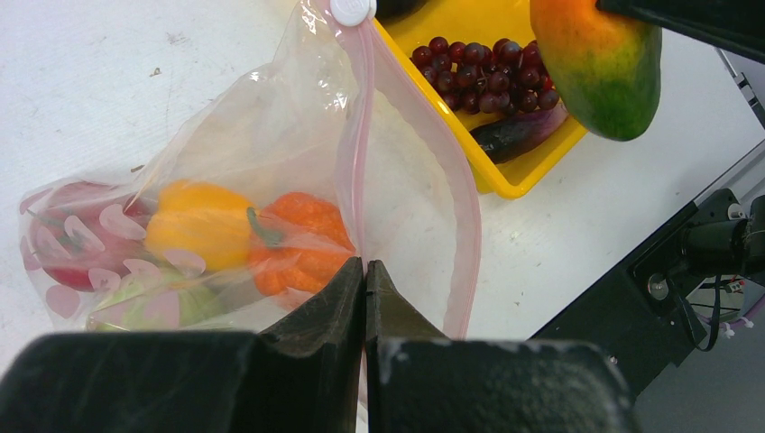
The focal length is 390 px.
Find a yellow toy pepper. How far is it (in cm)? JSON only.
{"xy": [198, 225], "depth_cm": 27.3}
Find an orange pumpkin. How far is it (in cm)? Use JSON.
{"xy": [301, 250], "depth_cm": 26.7}
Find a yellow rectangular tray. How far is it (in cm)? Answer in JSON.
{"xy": [468, 22], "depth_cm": 44.5}
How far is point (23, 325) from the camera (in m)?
0.309
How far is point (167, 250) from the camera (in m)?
0.275
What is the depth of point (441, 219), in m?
0.408
